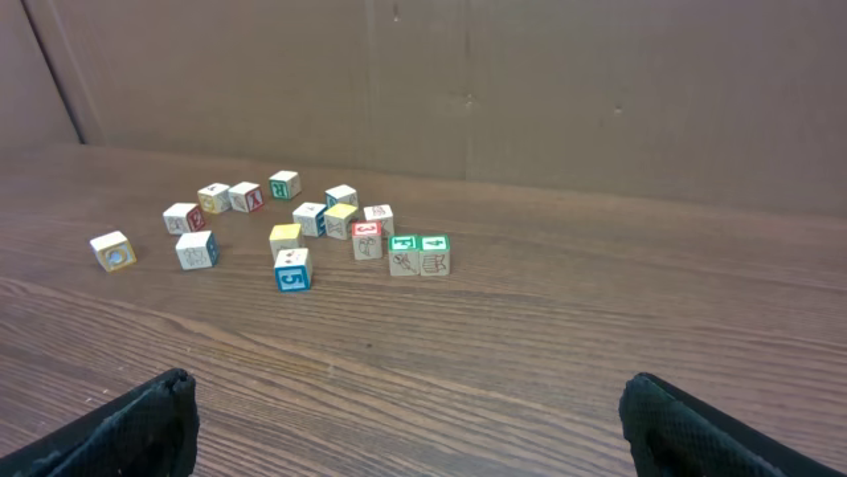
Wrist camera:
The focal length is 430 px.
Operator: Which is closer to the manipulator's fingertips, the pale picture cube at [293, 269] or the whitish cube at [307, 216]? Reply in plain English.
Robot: If you compare the pale picture cube at [293, 269] and the whitish cube at [307, 216], the one nearest the gripper jaws is the pale picture cube.
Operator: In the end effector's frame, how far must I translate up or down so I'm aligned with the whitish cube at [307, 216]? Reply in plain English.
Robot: The up/down offset of the whitish cube at [307, 216] from the tool axis, in the end effector's frame, is 11.4 cm down.
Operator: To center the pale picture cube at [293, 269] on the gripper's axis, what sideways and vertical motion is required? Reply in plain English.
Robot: To center the pale picture cube at [293, 269] on the tool axis, the gripper moves 12.3 cm left and 12.8 cm down.
